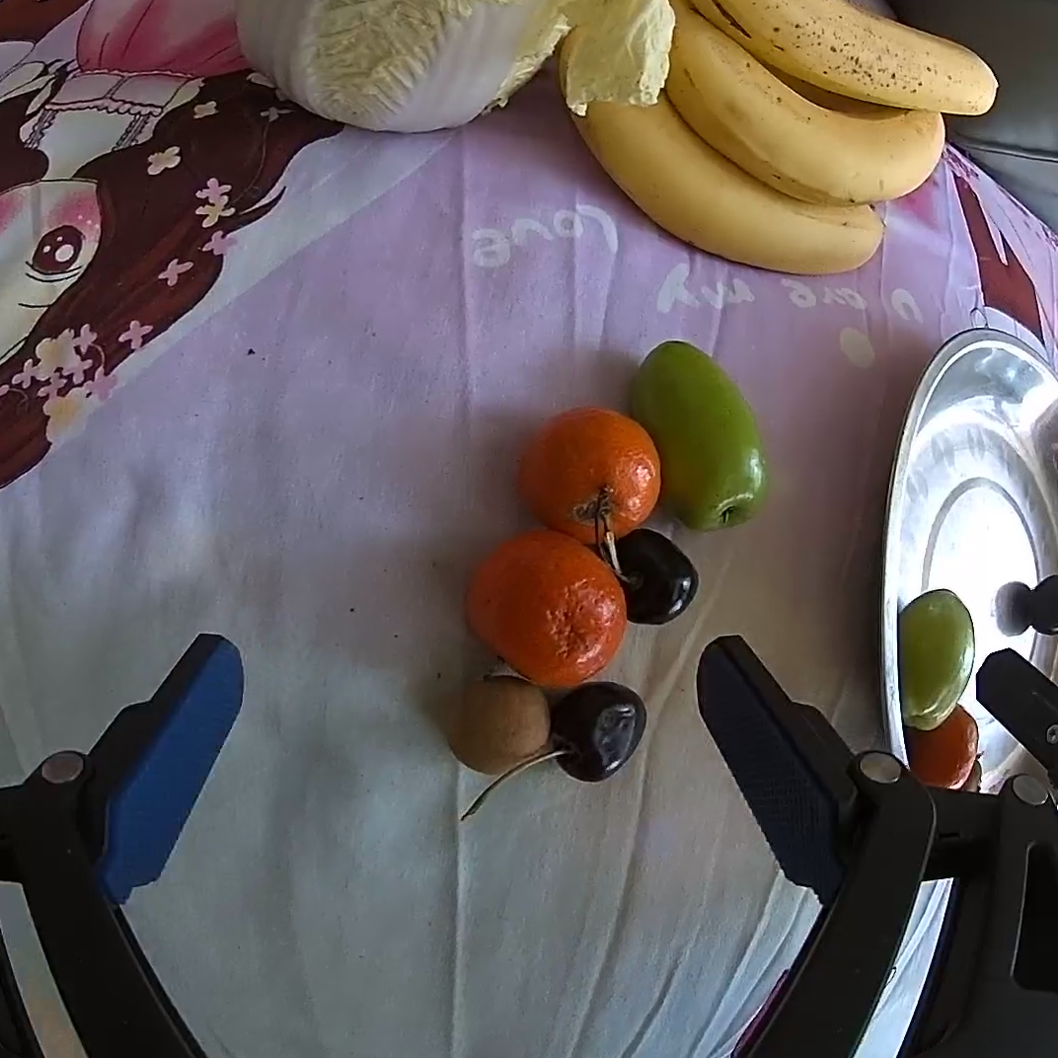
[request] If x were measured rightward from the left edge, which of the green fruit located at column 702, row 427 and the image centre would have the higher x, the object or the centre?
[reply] the object
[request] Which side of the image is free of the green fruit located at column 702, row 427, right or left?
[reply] left
